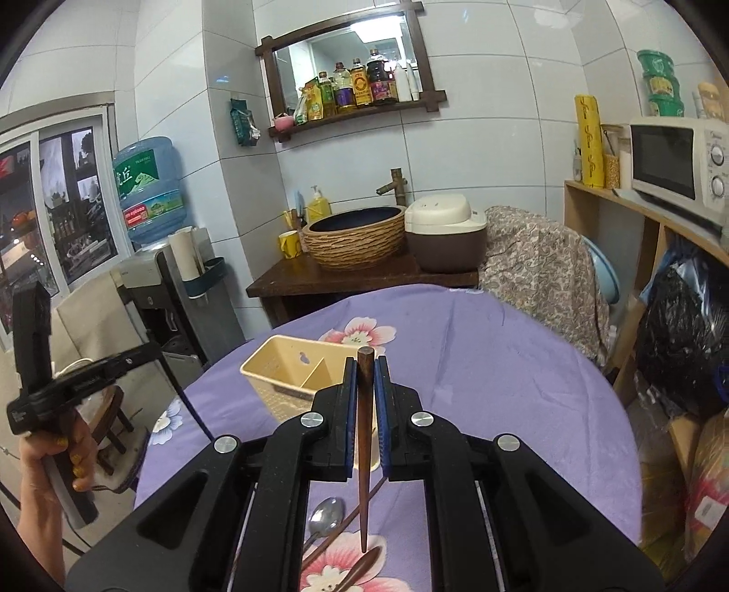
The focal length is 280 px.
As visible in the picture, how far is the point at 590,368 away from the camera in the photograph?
33.6 cm

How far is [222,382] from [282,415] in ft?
0.882

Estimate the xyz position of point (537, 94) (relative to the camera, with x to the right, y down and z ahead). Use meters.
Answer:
(0.720, -0.827, 0.775)

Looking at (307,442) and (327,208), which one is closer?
(307,442)

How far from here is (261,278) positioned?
1033 mm

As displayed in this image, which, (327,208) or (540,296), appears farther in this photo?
(327,208)

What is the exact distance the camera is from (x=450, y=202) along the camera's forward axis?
2.433ft

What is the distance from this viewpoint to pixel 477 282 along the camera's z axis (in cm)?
75.0

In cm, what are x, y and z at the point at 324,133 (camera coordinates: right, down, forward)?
(-17.8, -70.3, 107.7)

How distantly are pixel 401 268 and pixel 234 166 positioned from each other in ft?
2.375

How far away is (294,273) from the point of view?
1.007m

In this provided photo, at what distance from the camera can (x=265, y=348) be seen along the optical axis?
1.048ft

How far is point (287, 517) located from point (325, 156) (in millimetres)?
1279

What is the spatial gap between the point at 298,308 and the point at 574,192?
1.283 m

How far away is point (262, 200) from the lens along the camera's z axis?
107.7cm

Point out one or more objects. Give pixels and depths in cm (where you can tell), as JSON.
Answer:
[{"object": "metal spoon", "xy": [326, 512], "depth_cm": 24.0}, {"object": "wooden spoon", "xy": [360, 569]}, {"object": "brown wooden chopstick", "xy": [363, 451]}]

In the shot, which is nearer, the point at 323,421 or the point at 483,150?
the point at 323,421

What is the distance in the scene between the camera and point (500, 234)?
791mm
